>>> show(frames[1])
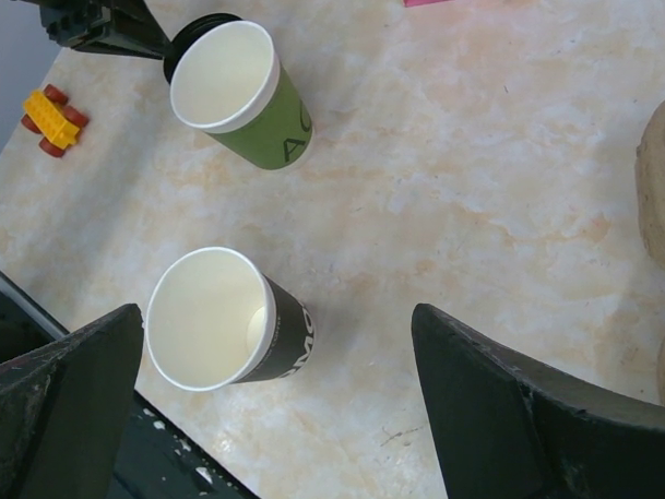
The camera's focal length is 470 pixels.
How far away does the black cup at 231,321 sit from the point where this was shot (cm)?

About 36.9cm

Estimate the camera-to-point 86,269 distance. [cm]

About 48.0cm

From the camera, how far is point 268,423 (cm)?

About 36.3cm

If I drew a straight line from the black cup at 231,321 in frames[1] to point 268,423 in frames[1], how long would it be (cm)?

About 8.4cm

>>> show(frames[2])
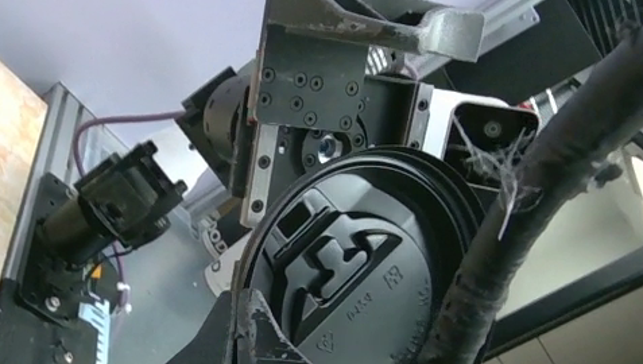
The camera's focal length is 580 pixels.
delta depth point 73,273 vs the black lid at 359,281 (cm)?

About 39.0cm

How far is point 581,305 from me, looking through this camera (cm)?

About 410.7cm

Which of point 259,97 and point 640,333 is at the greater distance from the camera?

Point 640,333

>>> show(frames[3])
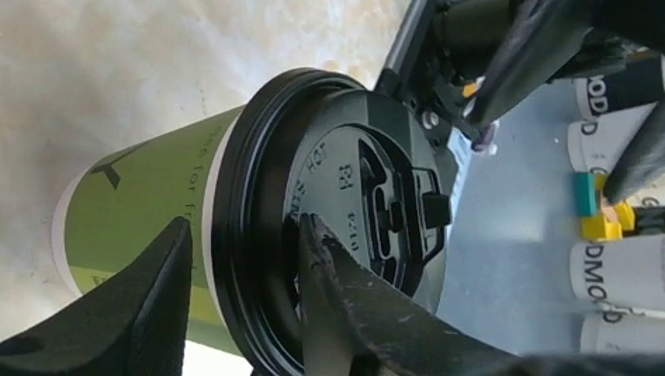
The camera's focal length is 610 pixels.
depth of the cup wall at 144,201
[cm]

About 17.4cm

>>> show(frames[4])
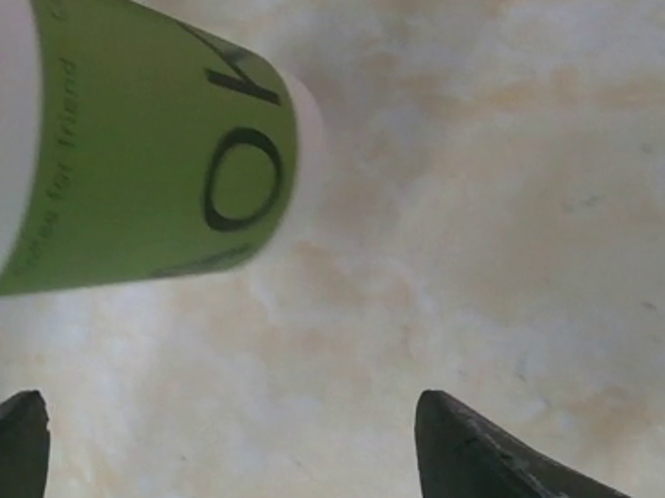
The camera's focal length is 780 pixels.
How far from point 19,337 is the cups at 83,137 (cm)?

About 25.9cm

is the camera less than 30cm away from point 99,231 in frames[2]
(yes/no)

No

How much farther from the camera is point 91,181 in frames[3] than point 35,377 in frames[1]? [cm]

12.6cm

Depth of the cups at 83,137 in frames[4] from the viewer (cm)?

About 15.4cm

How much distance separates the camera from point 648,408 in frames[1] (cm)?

About 7.8cm

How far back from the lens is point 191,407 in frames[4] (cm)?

About 31.1cm

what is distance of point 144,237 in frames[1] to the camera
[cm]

About 46.3cm

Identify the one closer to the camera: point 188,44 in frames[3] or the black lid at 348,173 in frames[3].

The black lid at 348,173 in frames[3]

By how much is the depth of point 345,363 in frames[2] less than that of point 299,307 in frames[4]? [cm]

11.2cm

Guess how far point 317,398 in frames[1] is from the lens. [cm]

About 35.6cm

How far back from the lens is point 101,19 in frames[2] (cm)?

About 75.5cm

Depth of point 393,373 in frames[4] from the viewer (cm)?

About 26.2cm

